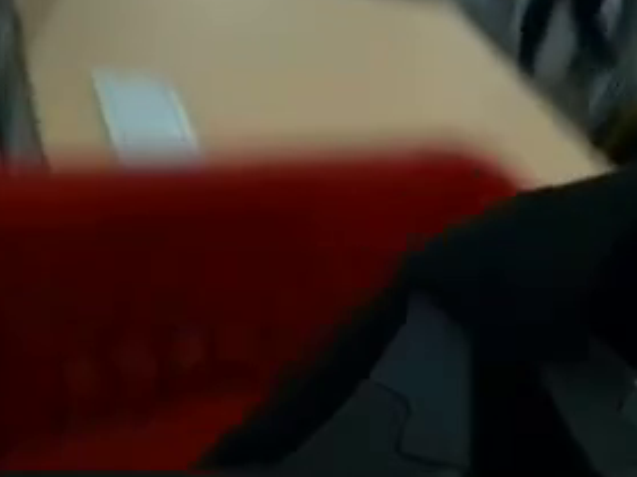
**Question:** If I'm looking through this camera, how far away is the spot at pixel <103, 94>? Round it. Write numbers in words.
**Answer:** Eighty-one centimetres

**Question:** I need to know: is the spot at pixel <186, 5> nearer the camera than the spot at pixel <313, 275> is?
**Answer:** No

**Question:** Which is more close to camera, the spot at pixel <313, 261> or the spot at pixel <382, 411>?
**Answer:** The spot at pixel <382, 411>

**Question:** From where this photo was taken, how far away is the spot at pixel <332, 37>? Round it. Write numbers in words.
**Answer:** One hundred thirteen centimetres

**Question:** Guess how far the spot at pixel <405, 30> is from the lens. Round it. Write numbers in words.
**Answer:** One hundred twenty-five centimetres

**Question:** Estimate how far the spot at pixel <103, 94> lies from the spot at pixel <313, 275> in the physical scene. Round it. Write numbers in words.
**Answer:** Forty-seven centimetres

